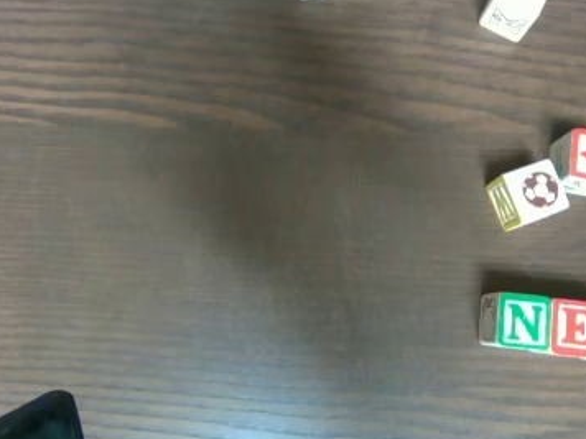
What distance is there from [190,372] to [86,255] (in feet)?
0.30

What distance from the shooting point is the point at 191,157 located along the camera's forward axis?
328mm

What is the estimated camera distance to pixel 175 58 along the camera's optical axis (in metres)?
0.34

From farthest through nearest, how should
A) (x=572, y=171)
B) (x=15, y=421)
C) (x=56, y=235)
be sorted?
1. (x=56, y=235)
2. (x=572, y=171)
3. (x=15, y=421)

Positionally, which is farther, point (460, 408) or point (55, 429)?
point (460, 408)

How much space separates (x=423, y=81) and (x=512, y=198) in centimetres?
9.7

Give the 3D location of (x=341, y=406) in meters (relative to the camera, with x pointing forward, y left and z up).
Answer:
(0.298, -0.028, -0.106)

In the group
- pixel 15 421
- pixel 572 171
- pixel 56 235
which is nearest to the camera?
pixel 15 421

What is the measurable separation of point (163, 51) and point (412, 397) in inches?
10.10

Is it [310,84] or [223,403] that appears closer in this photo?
[223,403]

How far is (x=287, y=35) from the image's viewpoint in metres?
0.34

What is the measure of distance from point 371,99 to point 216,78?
9.7cm

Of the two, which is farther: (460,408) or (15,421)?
(460,408)

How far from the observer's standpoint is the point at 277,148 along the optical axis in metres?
0.33

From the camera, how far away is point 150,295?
312 mm

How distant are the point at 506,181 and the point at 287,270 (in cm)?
13.4

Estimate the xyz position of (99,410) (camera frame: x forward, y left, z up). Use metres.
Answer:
(0.300, 0.106, -0.105)

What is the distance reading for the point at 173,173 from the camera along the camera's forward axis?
0.33 metres

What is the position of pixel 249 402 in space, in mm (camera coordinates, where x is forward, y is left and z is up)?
(299, 24, -102)

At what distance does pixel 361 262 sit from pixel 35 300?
0.19 metres

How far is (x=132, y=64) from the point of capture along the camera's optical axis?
340mm

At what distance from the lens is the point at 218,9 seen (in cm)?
34.7

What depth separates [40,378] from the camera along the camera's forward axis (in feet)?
1.00
